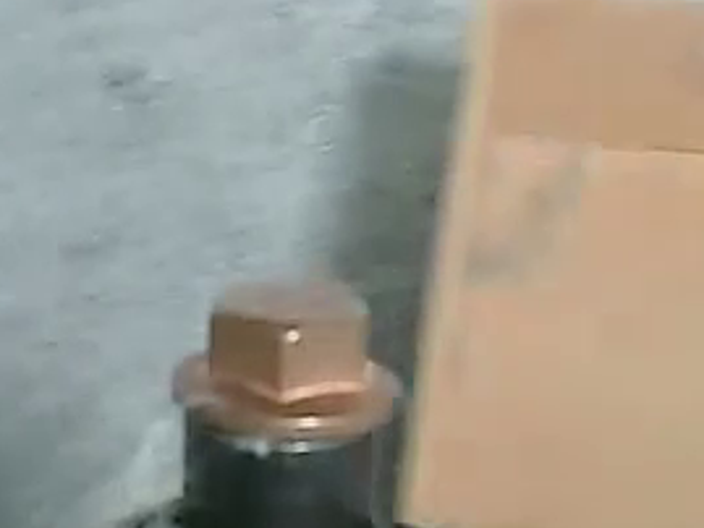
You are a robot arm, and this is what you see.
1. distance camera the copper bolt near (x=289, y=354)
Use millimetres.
approx. 104 millimetres
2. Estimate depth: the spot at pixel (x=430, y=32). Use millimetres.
approx. 386 millimetres
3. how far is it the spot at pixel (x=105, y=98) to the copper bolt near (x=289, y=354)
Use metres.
approx. 0.275 metres
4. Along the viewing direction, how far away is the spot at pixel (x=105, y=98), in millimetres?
approx. 363 millimetres
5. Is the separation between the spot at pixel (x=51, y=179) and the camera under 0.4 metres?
yes
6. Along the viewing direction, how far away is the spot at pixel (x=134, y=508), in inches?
approx. 10.5 inches
